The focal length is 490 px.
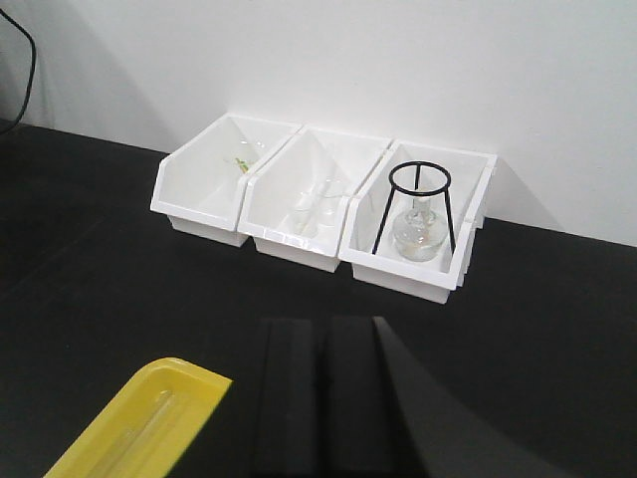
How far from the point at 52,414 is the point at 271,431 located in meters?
0.589

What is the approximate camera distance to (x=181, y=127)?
97.4 cm

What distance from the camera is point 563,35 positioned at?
23.74 inches

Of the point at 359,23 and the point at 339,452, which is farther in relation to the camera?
the point at 359,23

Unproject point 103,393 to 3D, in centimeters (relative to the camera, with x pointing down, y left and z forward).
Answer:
(19.7, 24.8, 57.4)

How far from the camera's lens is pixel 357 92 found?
766 millimetres

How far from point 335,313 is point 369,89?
34.5 centimetres

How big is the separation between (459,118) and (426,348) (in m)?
0.338

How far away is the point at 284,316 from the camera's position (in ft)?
2.131

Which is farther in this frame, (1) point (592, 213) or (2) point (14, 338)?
(1) point (592, 213)

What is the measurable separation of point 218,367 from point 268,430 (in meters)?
0.544

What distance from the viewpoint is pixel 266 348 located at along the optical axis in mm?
99

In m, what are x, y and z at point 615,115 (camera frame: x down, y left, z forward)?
(-0.138, -0.380, 0.631)

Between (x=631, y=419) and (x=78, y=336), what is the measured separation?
65.4 centimetres

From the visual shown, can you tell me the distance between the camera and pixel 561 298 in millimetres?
649

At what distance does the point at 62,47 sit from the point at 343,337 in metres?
1.080

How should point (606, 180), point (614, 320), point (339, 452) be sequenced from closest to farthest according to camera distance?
point (339, 452)
point (614, 320)
point (606, 180)

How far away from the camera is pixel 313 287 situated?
69.1 cm

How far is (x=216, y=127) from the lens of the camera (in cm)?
86.0

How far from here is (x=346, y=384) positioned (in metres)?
0.092

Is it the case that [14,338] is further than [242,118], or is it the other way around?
[242,118]

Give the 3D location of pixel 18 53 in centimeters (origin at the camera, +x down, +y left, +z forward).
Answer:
(-35.9, 63.0, 104.2)

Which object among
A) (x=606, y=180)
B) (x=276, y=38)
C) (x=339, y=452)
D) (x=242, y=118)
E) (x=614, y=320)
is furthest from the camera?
(x=242, y=118)
